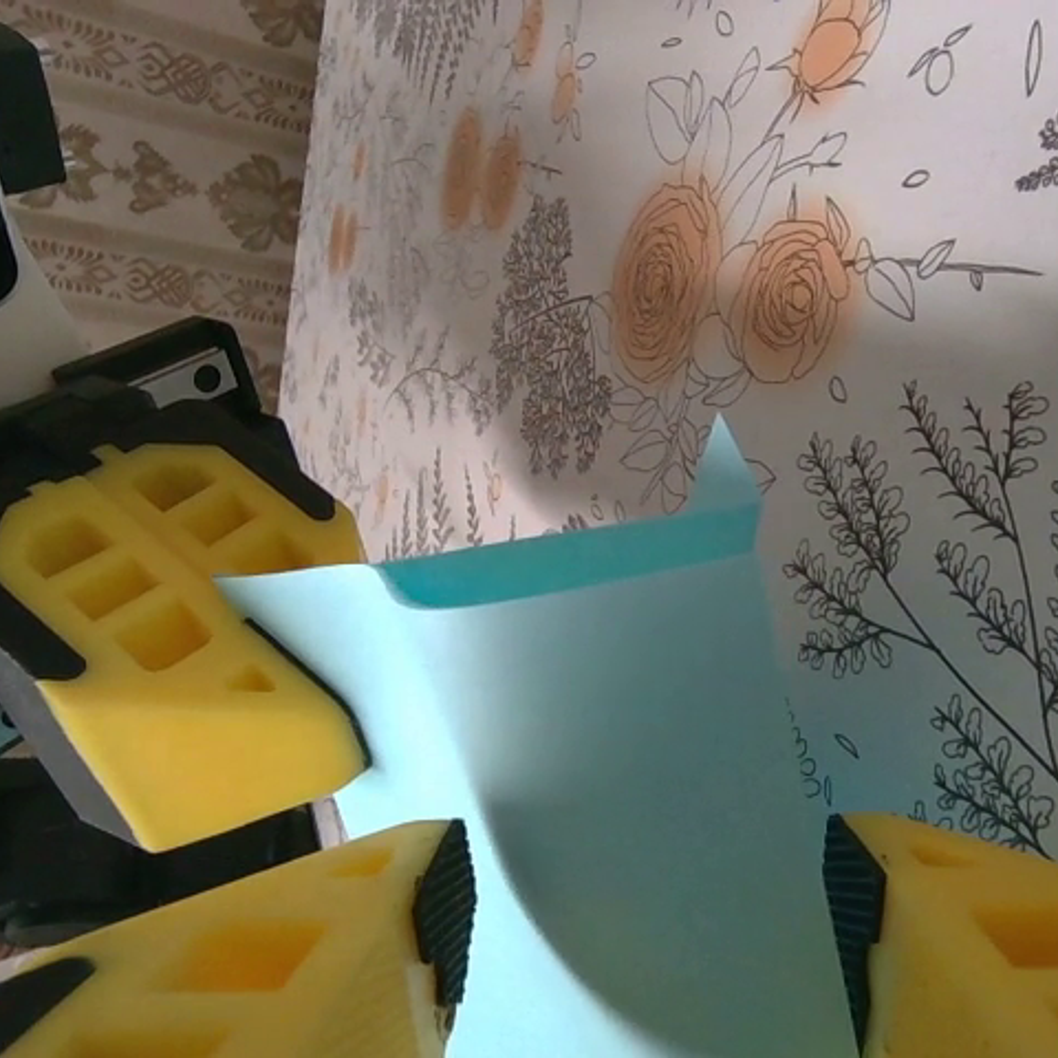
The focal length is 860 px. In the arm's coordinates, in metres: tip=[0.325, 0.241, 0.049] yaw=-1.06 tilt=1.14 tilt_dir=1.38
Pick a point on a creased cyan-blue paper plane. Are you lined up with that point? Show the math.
Creased cyan-blue paper plane: pixel (571, 693)
Going straight down, the gripper lands at: (718, 847)
Offset right in the picture: about -0.004 m
Offset up in the picture: about 0.018 m
Picture right, in the arm's axes = (cos(yaw), sin(yaw)) = (cos(-1.06), sin(-1.06)) = (0.489, -0.872)
Picture up, in the arm's axes = (-sin(yaw), cos(yaw)) = (0.872, 0.489)
Move = offset right * picture right + offset up * picture up = -0.004 * (0.489, -0.872) + 0.018 * (0.872, 0.489) = (0.014, 0.012) m
Target = tip + move = (0.325, 0.241) + (0.014, 0.012) = (0.339, 0.253) m
Length of the move = sqrt(0.014^2 + 0.012^2) = 0.018 m
Lined up (within 0.02 m)? 0.018 < 0.02, so yes
